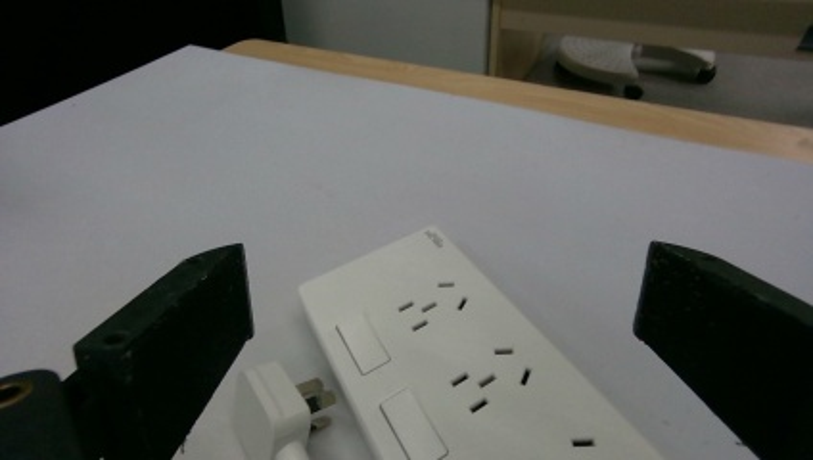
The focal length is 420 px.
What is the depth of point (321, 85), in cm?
44.8
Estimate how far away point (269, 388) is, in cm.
16.1
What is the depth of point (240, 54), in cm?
58.6
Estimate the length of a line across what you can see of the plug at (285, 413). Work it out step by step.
Physical size: about 4.0 cm
Opposite edges: (236, 407), (329, 420)
Size in pixels = sqrt((329 - 236)^2 + (420 - 407)^2) = 94 px
